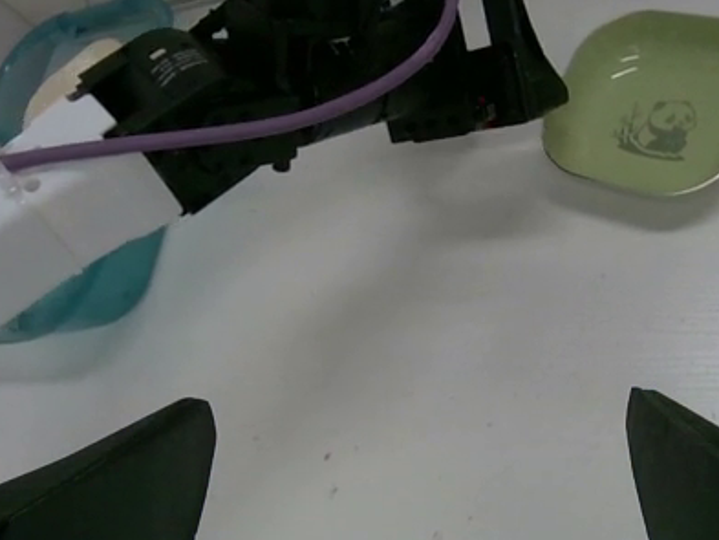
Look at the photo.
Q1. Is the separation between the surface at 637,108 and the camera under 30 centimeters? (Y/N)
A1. N

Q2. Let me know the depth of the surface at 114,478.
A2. 0.108 meters

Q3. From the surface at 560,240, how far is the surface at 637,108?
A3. 0.115 meters

